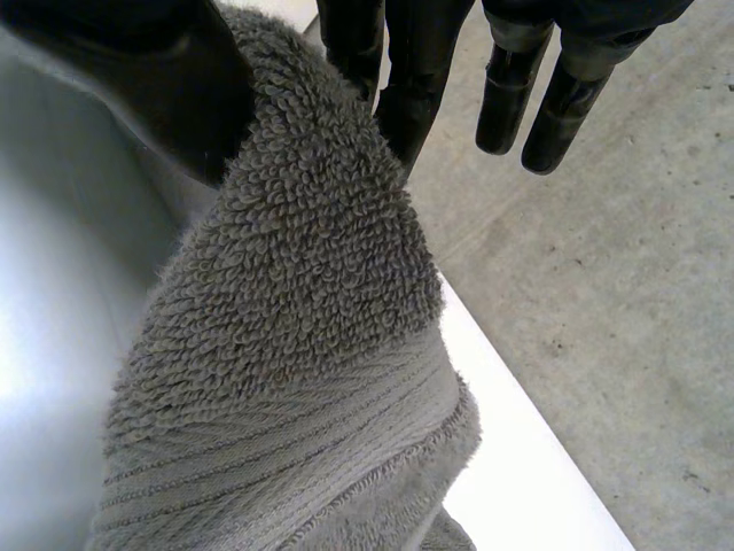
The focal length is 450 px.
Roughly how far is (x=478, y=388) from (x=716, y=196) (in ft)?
1.195

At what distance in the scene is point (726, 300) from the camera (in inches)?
20.46

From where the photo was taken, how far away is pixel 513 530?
0.401m

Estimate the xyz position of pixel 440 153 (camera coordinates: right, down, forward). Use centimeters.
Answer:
(12.8, -19.5, 74.4)

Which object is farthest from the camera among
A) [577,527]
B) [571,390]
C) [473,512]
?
[571,390]

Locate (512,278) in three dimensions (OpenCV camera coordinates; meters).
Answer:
(0.218, 0.010, 0.662)

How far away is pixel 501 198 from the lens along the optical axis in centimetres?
68.1

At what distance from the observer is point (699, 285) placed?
535mm

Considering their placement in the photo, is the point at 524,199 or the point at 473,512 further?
the point at 524,199

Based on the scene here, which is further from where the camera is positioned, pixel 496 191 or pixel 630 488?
pixel 496 191

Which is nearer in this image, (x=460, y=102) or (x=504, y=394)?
(x=504, y=394)

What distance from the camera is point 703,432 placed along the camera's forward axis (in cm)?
52.1

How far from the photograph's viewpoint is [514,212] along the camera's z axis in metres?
0.668

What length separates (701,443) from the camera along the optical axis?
522 mm

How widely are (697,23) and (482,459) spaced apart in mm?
589

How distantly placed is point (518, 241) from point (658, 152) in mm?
205

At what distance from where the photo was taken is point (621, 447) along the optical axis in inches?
22.28

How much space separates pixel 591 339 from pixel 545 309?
7.0 centimetres

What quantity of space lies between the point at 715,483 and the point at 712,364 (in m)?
0.135

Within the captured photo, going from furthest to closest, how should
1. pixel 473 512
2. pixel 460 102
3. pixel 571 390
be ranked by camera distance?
1. pixel 460 102
2. pixel 571 390
3. pixel 473 512

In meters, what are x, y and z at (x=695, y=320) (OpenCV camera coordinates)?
(0.397, 0.058, 0.534)

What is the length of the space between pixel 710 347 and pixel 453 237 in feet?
1.174

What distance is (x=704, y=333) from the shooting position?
1.732 feet
